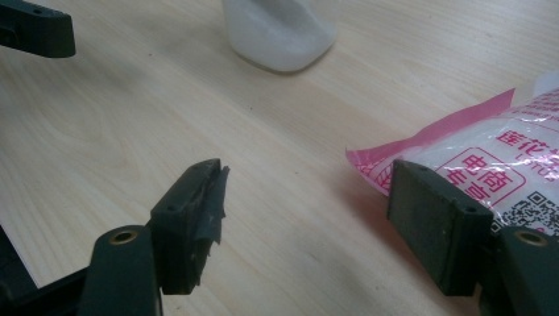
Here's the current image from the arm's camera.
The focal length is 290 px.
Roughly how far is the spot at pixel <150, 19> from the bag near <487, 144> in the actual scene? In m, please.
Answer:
Roughly 0.282 metres in a straight line.
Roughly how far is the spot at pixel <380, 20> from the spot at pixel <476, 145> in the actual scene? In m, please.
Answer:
Roughly 0.174 metres in a straight line.
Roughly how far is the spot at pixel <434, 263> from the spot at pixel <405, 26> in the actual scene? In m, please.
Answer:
Roughly 0.232 metres in a straight line.
